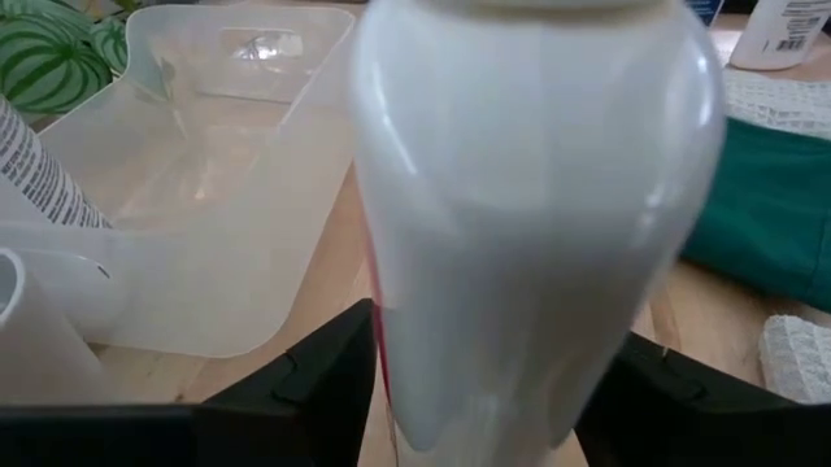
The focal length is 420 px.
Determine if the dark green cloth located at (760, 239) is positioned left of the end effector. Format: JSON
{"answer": false}
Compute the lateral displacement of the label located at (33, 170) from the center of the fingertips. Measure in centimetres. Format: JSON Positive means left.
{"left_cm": 15.0}
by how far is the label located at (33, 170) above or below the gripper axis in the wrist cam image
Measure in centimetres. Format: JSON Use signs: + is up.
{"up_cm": 2.7}
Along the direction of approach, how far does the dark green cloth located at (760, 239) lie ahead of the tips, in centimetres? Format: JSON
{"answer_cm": 8.1}
